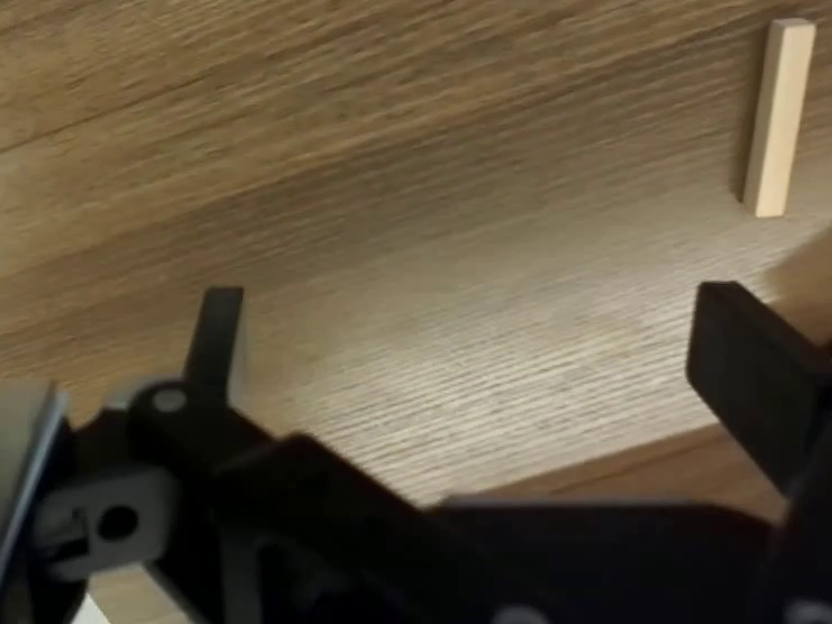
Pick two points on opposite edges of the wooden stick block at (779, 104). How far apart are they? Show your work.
True size ≈ 7.1 cm
Endpoints: (761, 216), (794, 18)
Size in the image = √((794 − 761)² + (216 − 18)²) = 201 px
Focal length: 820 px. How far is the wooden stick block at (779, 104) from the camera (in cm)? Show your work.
Distance = focal length × true size ÷ size in the image = 820 × 7.1 ÷ 201 = 29.0 cm
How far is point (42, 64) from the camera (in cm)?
28.0
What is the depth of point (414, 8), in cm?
27.3
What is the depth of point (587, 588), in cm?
8.2
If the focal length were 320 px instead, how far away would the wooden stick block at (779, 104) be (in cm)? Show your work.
Distance = focal length × true size ÷ size in the image = 320 × 7.1 ÷ 201 = 11.3 cm
